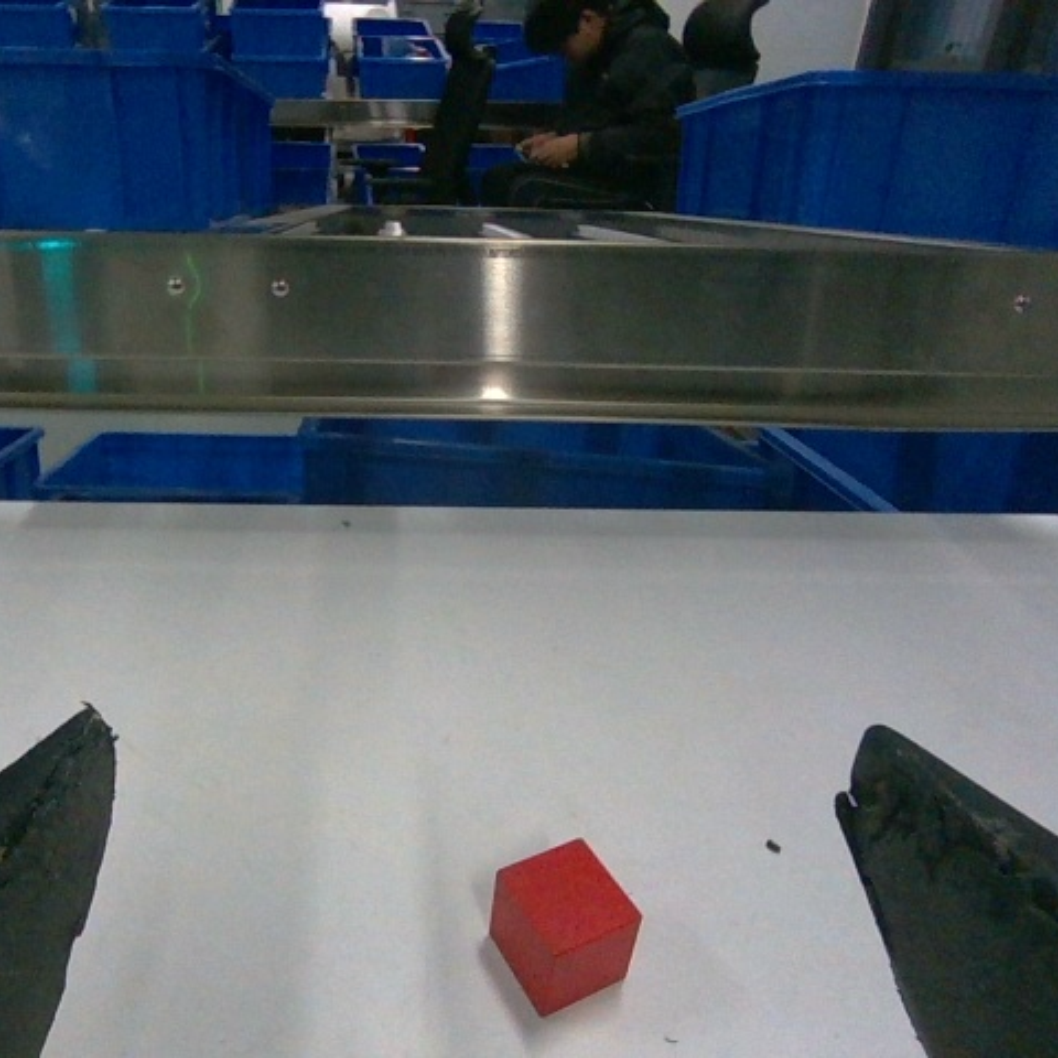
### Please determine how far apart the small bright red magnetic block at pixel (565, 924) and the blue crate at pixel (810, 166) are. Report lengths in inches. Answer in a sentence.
The actual distance between the small bright red magnetic block at pixel (565, 924) and the blue crate at pixel (810, 166) is close to 35.6 in.

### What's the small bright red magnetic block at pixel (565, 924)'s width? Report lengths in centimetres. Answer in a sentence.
The small bright red magnetic block at pixel (565, 924) is roughly 4.5 cm across.

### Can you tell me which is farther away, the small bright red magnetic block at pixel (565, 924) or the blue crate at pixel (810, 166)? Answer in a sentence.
Given the small bright red magnetic block at pixel (565, 924) and the blue crate at pixel (810, 166), the farther one from the lens is the blue crate.

